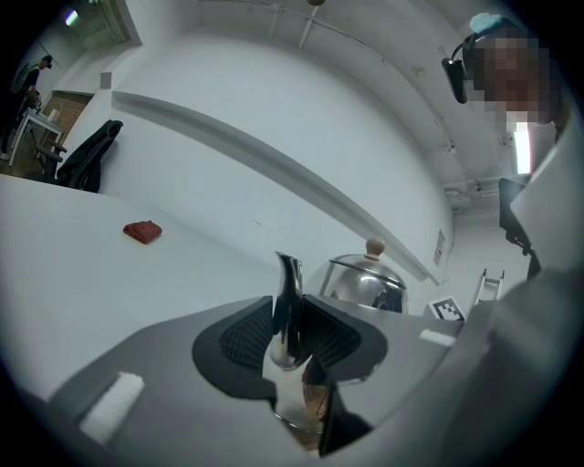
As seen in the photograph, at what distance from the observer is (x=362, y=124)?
105.4 cm

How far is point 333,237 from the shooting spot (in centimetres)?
113.6

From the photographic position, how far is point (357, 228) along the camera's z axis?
1205 mm

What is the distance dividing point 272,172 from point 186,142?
0.717 metres

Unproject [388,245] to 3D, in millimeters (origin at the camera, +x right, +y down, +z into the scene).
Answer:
(1084, 151, 1347)

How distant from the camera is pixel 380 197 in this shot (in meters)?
1.108

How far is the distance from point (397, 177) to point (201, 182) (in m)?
1.815

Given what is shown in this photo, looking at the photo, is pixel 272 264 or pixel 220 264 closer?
pixel 220 264

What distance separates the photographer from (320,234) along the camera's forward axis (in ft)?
3.613

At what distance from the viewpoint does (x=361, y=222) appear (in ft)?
3.971

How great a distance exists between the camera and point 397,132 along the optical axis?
4.022ft

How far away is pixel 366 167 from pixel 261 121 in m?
0.928

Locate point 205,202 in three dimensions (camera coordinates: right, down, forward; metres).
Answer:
(-0.590, -0.204, 0.854)

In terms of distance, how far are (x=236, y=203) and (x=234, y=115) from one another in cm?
63.2

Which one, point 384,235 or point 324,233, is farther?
point 384,235

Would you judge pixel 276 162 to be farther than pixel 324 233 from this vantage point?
No

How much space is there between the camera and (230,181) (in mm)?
895
